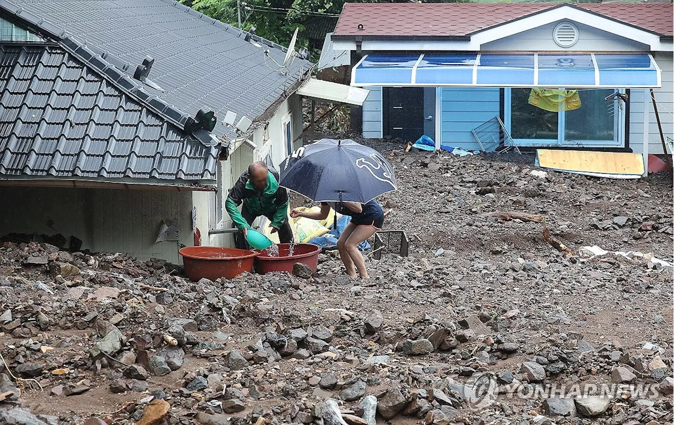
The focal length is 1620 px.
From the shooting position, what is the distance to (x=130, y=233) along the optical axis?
1867cm

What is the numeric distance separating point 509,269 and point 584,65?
17.9 m

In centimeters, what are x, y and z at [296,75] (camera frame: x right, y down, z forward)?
(-83, -277, 3281)

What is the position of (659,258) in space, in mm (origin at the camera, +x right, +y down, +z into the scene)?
(5005, 719, 25125)

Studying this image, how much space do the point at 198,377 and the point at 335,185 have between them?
7.51m

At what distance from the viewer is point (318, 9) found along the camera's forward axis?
171ft

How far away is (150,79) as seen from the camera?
20.9m

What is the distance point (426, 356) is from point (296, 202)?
20.5 m

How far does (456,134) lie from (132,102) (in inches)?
976

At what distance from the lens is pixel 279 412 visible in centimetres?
945

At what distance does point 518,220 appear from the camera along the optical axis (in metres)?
29.0

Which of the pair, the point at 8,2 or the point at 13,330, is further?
the point at 8,2

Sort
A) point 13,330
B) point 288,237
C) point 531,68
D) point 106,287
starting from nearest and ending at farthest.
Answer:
point 13,330 < point 106,287 < point 288,237 < point 531,68

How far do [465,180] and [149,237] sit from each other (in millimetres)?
17403

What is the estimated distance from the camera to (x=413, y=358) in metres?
12.1

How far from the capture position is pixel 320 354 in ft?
38.9

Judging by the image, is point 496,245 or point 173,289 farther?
point 496,245

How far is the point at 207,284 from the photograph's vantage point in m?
16.2

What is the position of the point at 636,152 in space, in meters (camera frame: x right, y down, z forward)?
(7.53, -1.50, 40.75)

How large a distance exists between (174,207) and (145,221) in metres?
0.39

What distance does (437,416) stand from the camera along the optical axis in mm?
9508

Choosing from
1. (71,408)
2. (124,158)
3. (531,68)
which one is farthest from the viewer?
(531,68)

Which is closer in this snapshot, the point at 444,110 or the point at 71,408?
the point at 71,408
